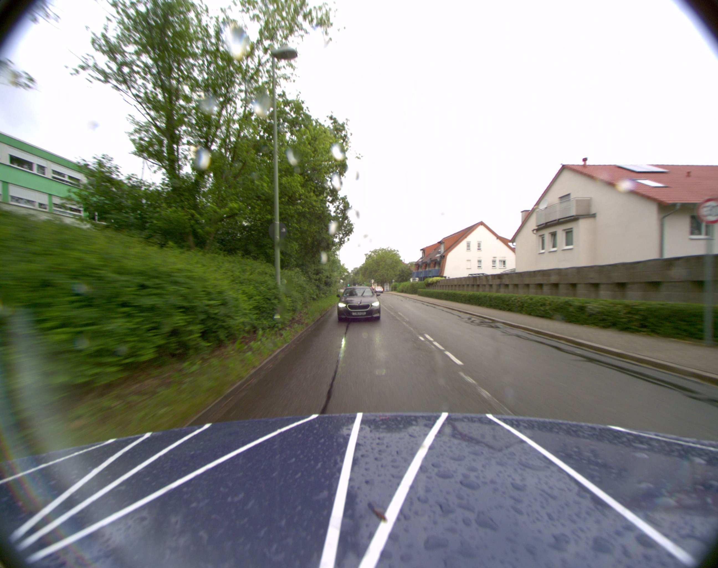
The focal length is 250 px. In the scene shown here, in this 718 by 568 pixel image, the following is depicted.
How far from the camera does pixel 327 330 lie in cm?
941

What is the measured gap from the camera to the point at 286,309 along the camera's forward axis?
798 cm

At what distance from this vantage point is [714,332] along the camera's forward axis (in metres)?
5.56

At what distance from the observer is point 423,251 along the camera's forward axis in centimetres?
5197

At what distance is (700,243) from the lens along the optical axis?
1315 cm

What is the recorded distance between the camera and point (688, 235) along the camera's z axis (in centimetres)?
1311

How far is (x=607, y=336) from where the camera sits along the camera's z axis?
7276 millimetres

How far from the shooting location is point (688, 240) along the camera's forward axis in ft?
43.1

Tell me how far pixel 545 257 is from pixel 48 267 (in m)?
23.7

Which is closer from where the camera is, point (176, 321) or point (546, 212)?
point (176, 321)

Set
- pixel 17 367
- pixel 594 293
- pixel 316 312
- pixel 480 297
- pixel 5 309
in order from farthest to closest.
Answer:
1. pixel 480 297
2. pixel 316 312
3. pixel 594 293
4. pixel 5 309
5. pixel 17 367

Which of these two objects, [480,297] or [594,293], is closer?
[594,293]

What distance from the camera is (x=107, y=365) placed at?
3039 millimetres

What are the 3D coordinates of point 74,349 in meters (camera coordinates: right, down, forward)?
(-3.14, 0.68, 2.77)

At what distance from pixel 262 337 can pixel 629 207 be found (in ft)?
66.1

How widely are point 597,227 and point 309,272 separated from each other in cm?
1873

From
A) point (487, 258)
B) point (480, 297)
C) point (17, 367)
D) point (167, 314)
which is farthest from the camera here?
point (487, 258)

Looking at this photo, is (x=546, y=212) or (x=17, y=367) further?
(x=546, y=212)

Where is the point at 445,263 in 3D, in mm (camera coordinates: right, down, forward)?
(13142, -3556, 38979)

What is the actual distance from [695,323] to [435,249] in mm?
44649

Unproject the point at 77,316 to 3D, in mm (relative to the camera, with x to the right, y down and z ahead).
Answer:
(-3341, 352, 2977)

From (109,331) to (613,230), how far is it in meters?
22.2

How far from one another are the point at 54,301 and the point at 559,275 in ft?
47.1
